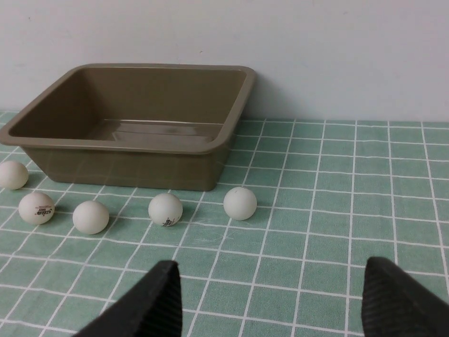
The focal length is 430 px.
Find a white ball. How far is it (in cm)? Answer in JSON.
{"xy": [240, 202], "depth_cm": 50.2}
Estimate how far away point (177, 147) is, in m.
0.502
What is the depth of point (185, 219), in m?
0.535
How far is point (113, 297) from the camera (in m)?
0.450
